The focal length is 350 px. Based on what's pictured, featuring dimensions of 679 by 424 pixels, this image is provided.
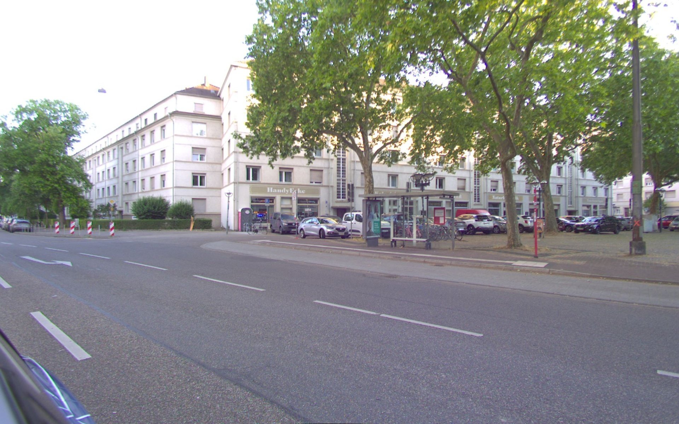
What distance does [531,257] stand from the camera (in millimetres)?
12620

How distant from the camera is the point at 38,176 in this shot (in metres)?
44.4

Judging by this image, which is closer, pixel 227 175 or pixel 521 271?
pixel 521 271

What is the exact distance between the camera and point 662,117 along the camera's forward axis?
21.9m

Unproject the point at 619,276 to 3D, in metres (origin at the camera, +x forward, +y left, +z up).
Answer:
(9.30, -7.51, -1.70)

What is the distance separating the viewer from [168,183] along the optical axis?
140 feet

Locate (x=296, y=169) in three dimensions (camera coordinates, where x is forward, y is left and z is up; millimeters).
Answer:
(38483, 4131, 4410)

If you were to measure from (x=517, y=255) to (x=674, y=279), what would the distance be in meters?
4.84

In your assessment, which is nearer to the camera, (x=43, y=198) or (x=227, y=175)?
(x=227, y=175)

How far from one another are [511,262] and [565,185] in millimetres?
57755

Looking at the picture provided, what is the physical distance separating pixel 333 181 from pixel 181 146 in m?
18.5

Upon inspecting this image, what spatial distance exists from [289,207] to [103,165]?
149 ft

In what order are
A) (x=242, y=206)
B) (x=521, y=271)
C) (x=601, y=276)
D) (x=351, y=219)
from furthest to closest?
(x=242, y=206)
(x=351, y=219)
(x=521, y=271)
(x=601, y=276)

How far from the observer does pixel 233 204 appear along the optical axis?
3556cm

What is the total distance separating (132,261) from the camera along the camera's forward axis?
1240cm

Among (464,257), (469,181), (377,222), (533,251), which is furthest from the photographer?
(469,181)

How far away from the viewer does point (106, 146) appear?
6379 centimetres

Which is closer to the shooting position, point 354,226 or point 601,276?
point 601,276

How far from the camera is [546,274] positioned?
401 inches

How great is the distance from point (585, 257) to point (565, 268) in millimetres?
3101

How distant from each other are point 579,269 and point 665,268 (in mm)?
2196

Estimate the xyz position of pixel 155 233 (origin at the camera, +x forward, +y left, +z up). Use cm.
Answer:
(3335, 1694, -207)

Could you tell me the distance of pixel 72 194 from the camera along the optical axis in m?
47.2
